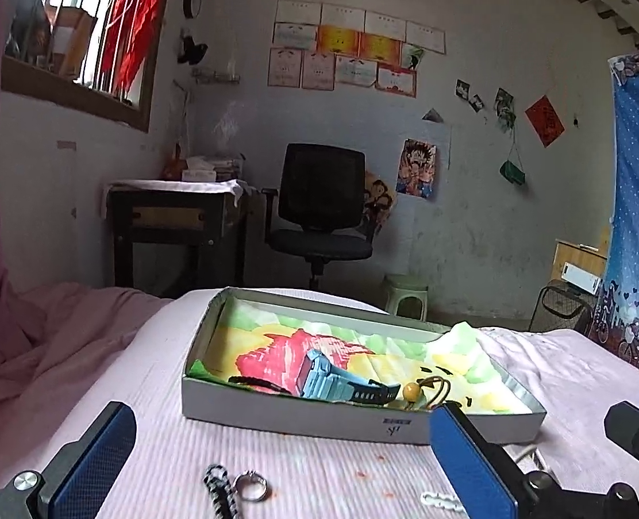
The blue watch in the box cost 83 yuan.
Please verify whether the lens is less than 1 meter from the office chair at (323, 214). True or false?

false

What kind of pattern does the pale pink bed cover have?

It has a pattern of thin stripes or ridges.

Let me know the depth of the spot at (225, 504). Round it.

0.16 meters

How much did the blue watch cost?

The blue watch cost 83 yuan.

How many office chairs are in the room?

There is one office chair.

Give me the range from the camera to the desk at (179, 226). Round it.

1.02 meters

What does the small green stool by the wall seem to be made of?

It seems to be made of plastic.

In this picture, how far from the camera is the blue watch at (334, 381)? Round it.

0.27 meters

